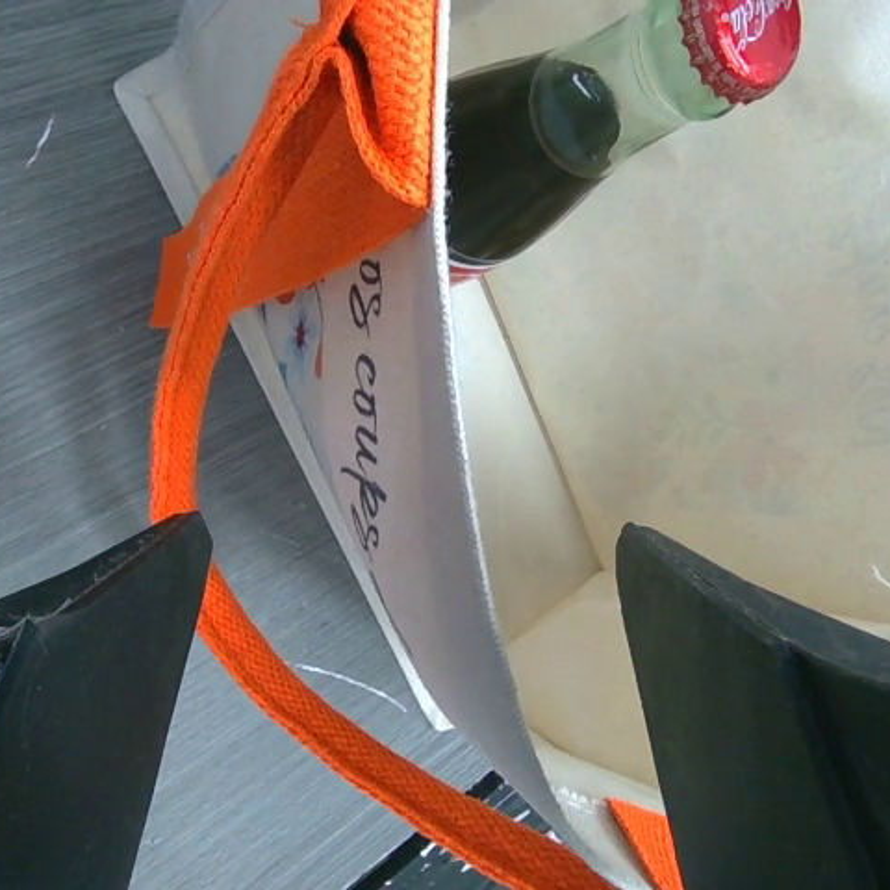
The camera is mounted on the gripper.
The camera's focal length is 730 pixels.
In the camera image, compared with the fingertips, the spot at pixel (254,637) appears lower.
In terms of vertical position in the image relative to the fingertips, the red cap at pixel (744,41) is further up.
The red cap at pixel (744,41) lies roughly 11.1 centimetres from the fingertips.
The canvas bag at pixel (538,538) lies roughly 26.5 centimetres from the fingertips.
